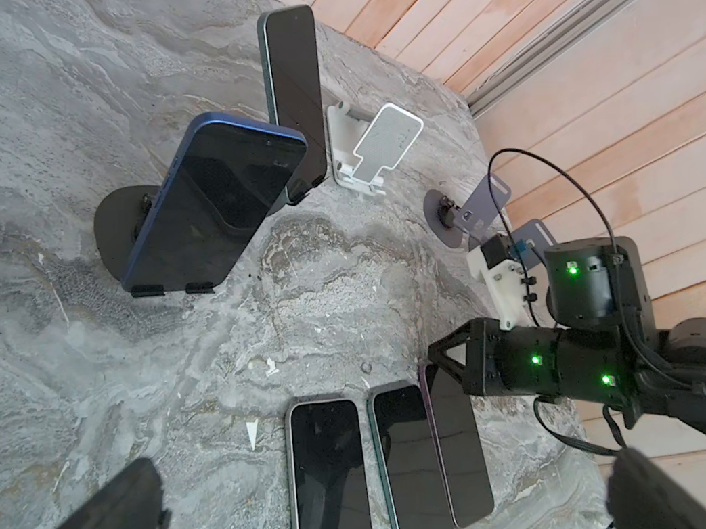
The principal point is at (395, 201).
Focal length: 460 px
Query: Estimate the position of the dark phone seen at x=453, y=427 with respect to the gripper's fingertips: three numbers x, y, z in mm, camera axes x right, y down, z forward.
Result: [76, 158, 395]
